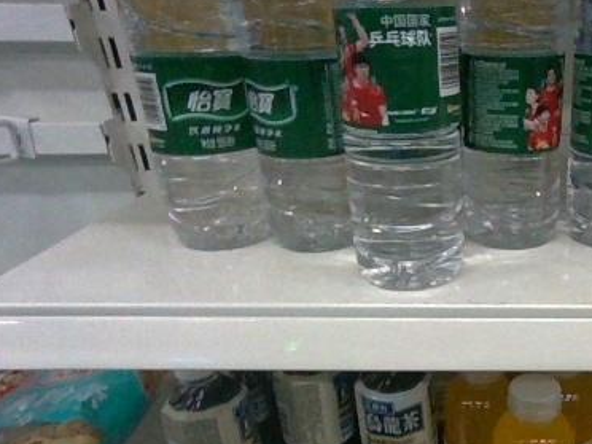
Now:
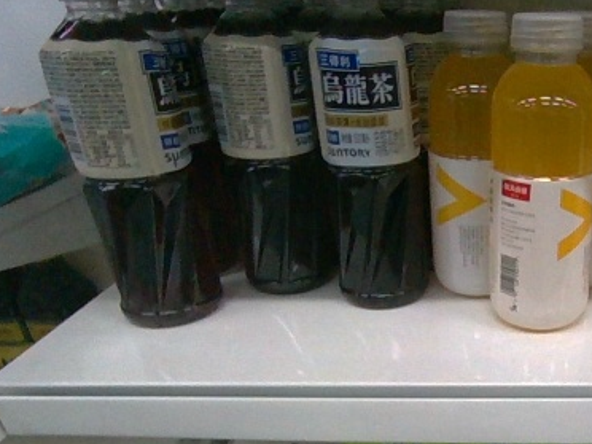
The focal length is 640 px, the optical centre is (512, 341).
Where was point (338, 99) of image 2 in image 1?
[377, 429]
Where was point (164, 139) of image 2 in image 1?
out of view
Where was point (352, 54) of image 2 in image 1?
[389, 404]
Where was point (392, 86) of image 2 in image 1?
[418, 418]
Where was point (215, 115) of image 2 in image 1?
[280, 419]
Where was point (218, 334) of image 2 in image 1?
out of view
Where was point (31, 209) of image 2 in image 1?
out of view
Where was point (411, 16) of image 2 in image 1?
hidden
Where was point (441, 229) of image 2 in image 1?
out of view
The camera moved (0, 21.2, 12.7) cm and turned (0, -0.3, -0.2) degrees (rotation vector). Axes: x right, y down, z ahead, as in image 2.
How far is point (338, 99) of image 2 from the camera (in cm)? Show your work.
Same point in image 1: (377, 429)
Lens distortion: small
Corrected for the turn = (377, 429) rotated by (0, 0.3, 0.2) degrees = (380, 428)
Parallax in y = 428 - 99 = 329 px
Pixels from centre = 428 - 341 = 87 px
Depth = (focal length * move down - pixels from centre * move ahead) / parallax = (640 * 21.2 - 87 * 12.7) / 329 = (13568 - 1104.9) / 329 = 12463.1 / 329 = 37.9 cm
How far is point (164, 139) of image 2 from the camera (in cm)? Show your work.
Same point in image 1: out of view, so can't triangulate
Estimated depth: about 37.5 cm
